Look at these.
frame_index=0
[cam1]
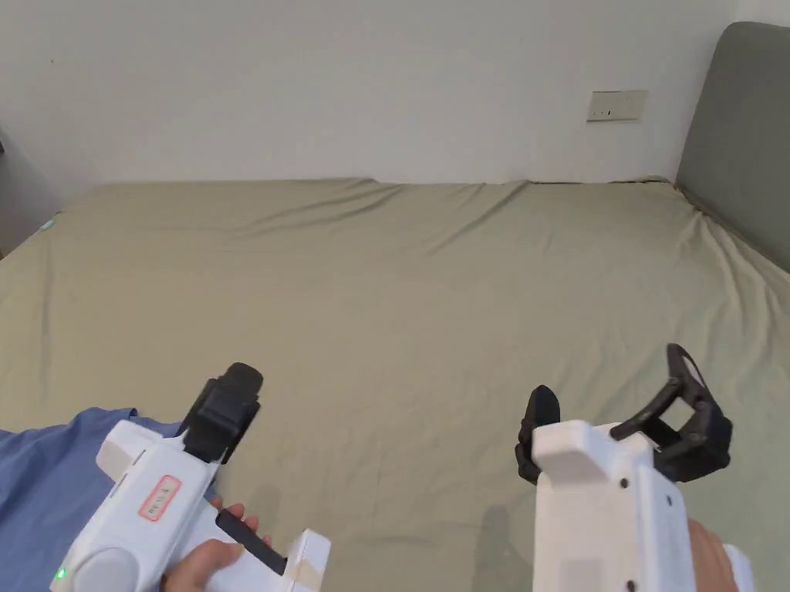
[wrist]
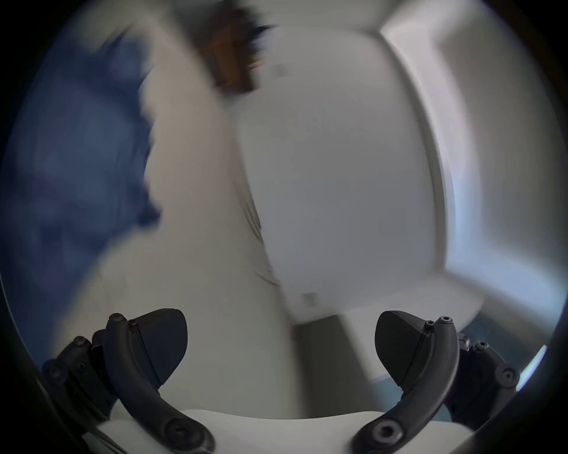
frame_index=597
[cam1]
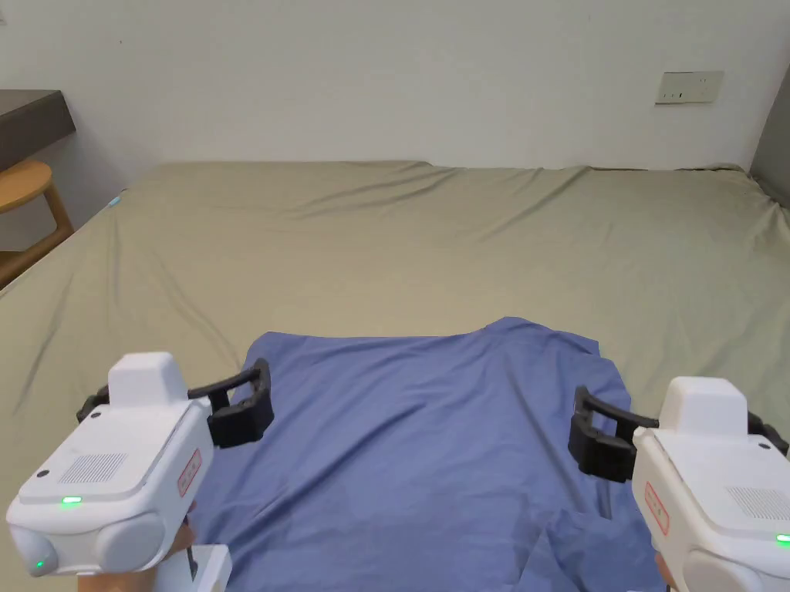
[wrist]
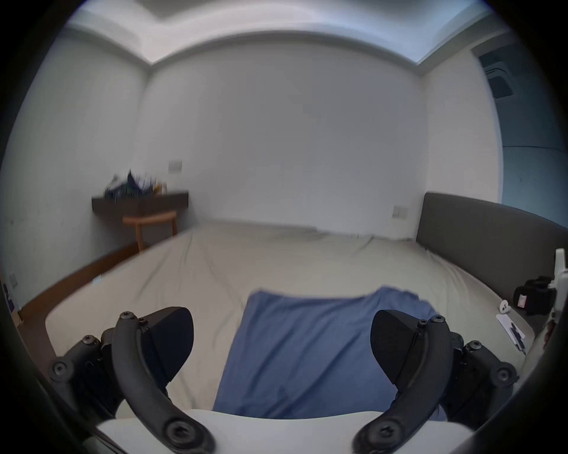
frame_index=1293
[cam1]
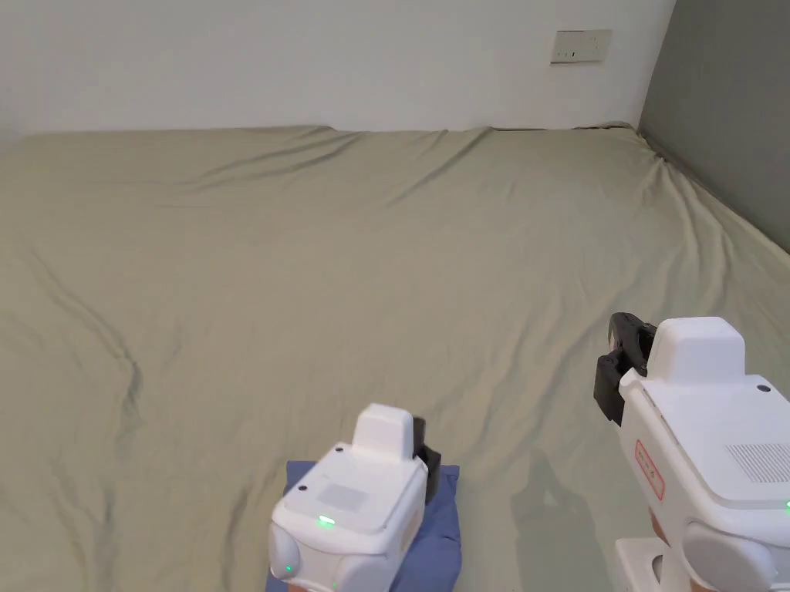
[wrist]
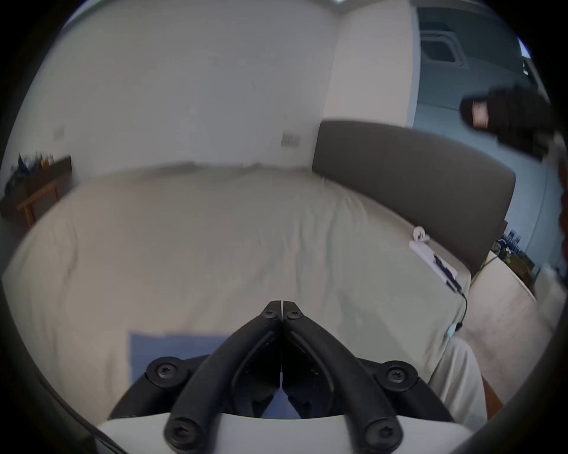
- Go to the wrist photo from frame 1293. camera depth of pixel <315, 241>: 0.48 m
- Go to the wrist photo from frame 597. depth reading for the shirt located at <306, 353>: 0.33 m
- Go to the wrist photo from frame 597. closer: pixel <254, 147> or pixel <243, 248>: pixel <243, 248>
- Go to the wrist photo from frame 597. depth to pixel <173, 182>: 1.40 m
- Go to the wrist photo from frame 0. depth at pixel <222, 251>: 0.60 m
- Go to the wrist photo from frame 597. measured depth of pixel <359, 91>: 1.10 m
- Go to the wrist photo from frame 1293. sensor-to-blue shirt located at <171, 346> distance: 0.17 m
